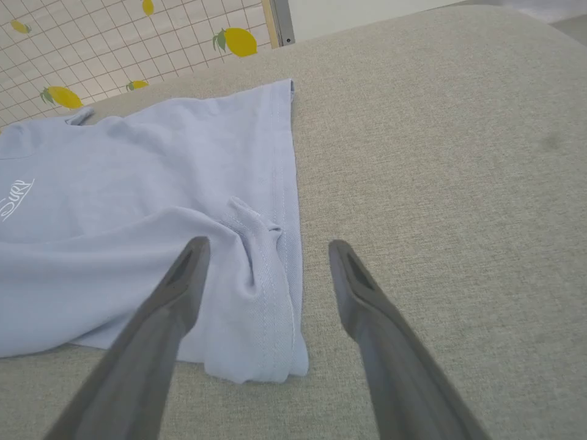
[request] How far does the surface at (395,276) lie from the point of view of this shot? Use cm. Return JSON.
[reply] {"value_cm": 19.0}
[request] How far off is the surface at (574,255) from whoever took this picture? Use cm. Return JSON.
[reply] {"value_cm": 18.5}
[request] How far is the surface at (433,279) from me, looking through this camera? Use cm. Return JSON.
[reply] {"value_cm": 18.7}
